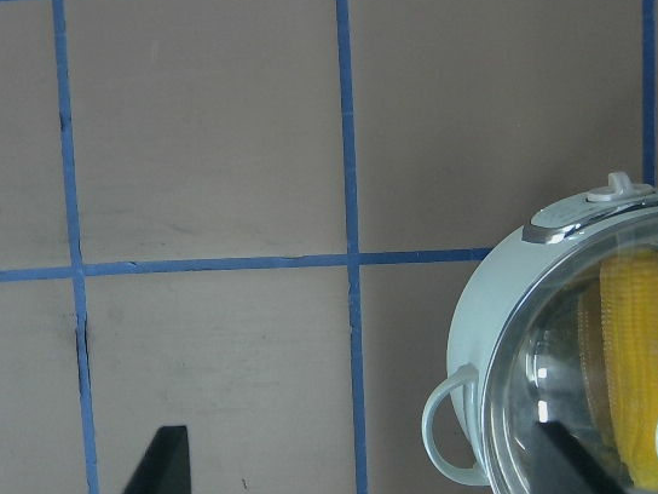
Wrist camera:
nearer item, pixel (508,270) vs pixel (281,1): Pixel (508,270)
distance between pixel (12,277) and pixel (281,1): 0.334 m
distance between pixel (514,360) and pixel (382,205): 0.176 m
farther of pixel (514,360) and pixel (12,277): Pixel (12,277)
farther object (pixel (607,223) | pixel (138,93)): Pixel (138,93)
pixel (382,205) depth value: 0.469 m
